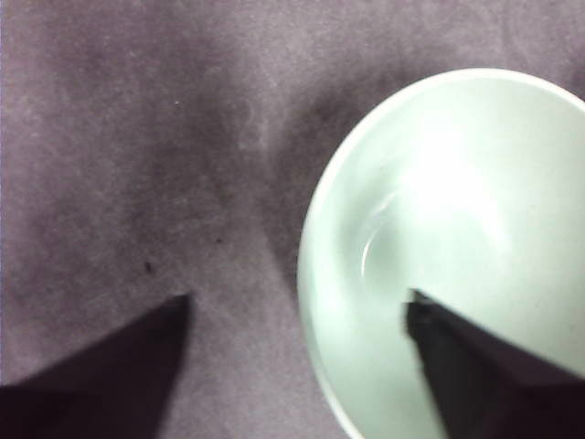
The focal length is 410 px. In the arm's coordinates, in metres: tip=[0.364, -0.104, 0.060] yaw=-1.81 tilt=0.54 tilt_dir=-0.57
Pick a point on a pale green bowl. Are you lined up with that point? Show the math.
Pale green bowl: pixel (450, 197)
Spot straight below the gripper: (302, 319)
Offset right in the image ≈ 0.077 m
Offset up in the image ≈ 0.048 m
Image right, in the arm's axes = (cos(yaw), sin(yaw)) = (cos(-1.81), sin(-1.81)) = (-0.237, -0.972)
Image up, in the arm's axes = (-sin(yaw), cos(yaw)) = (0.972, -0.237)
Move = offset right · image right + offset up · image up = 0.077 · (-0.237, -0.972) + 0.048 · (0.972, -0.237) = (0.028, -0.086) m
New position = tip + move = (0.364, -0.104) + (0.028, -0.086) = (0.392, -0.190) m
Distance to move = √(0.028² + (-0.086)²) = 0.090 m
Lined up (within 0.02 m)? 0.090 ≥ 0.02, so no
